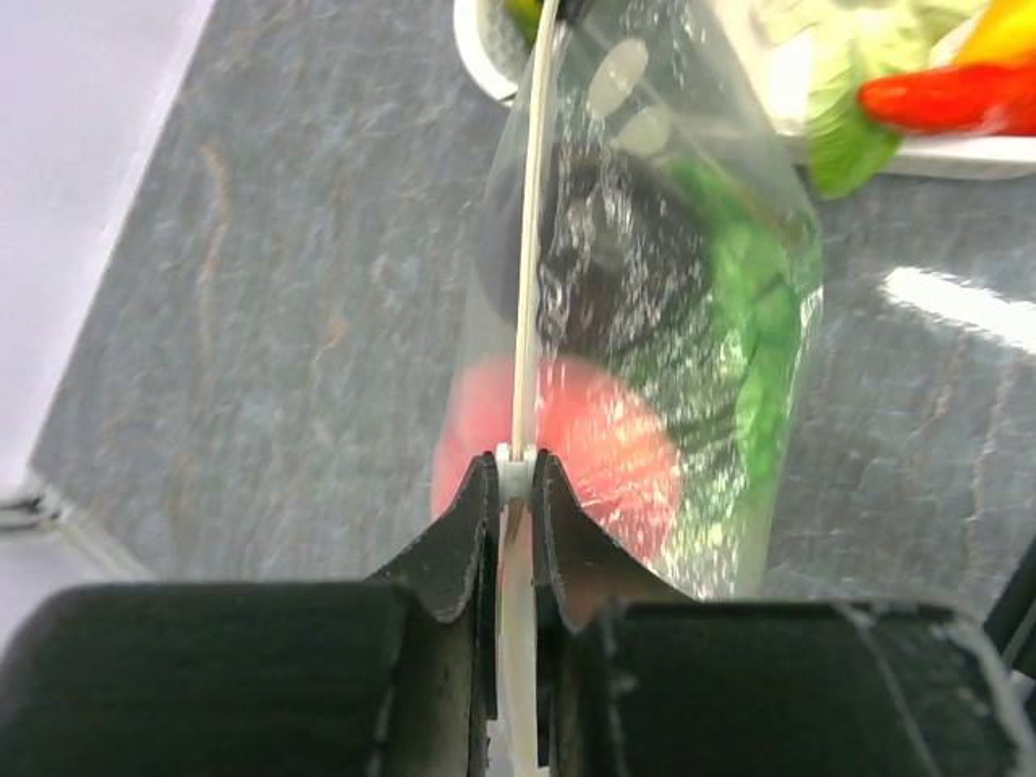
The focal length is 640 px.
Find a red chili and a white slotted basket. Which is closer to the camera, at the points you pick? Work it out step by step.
Red chili: pixel (968, 97), depth ≈ 22.7 cm
White slotted basket: pixel (491, 47), depth ≈ 35.9 cm
Compare the depths: 22.7 < 35.9
Answer: red chili
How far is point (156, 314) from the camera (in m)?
0.547
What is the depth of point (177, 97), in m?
0.558
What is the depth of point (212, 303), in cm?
52.3
